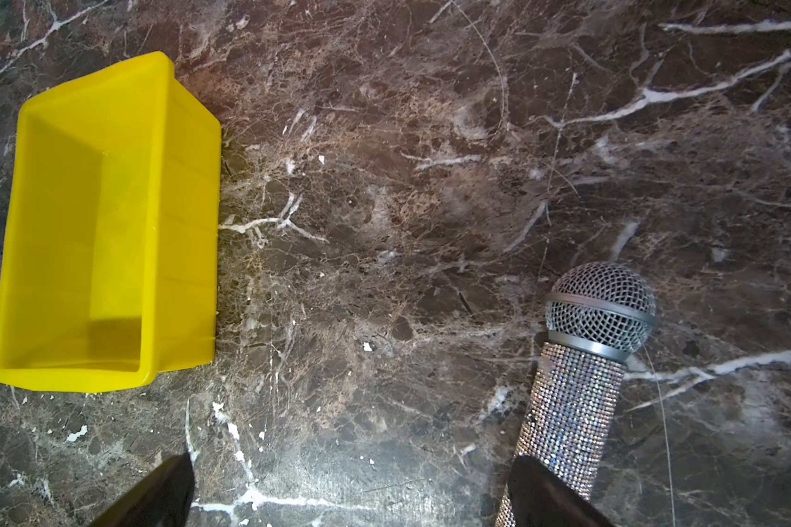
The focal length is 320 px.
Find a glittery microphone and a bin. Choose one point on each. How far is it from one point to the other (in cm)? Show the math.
Glittery microphone: at (574, 415), depth ~ 16.6 cm
Bin: at (188, 220), depth ~ 25.2 cm
Offset in the image plane ~ 27.1 cm
Depth offset = 25.2 - 16.6 = 8.6 cm
Straight-line distance = sqrt(offset in the image plane**2 + depth offset**2) = sqrt(27.1**2 + 8.6**2) = 28.4 cm
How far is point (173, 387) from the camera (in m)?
0.297
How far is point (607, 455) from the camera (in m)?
0.192
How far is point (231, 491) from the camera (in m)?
0.267
